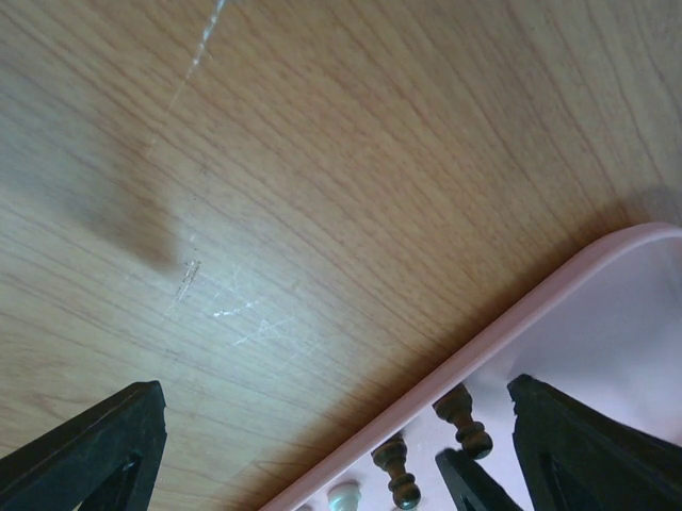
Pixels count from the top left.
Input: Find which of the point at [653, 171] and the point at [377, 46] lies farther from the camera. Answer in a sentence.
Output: Between the point at [653, 171] and the point at [377, 46], the greater distance from the camera belongs to the point at [653, 171].
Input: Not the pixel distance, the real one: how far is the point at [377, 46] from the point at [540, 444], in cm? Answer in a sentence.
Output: The real-world distance between the point at [377, 46] and the point at [540, 444] is approximately 9.4 cm.
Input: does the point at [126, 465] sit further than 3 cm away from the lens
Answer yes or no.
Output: Yes
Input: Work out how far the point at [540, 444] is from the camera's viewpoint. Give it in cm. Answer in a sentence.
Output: The camera is separated from the point at [540, 444] by 8.4 cm.
